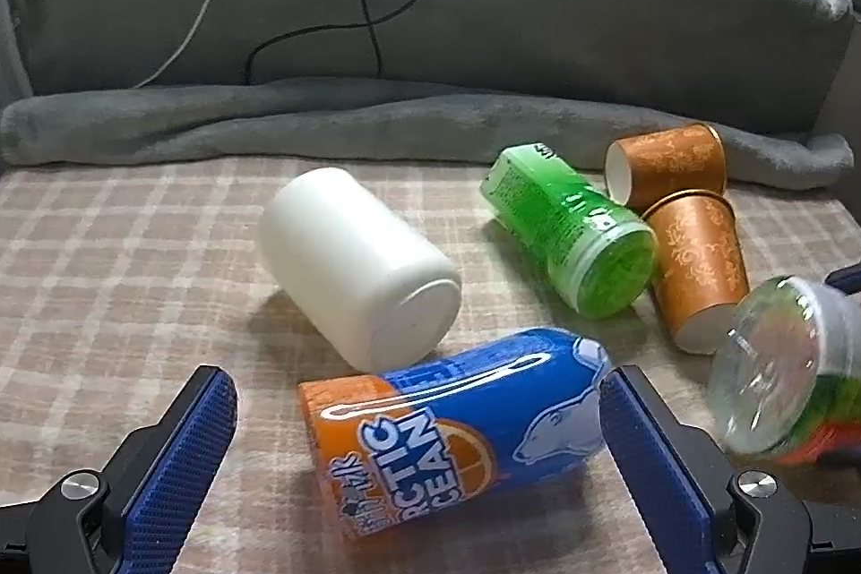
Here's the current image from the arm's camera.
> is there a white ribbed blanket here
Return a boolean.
False
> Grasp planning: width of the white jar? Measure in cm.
6.7
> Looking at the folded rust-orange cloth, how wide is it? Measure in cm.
No folded rust-orange cloth in view
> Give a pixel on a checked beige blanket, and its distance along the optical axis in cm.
column 89, row 309, 28.7 centimeters
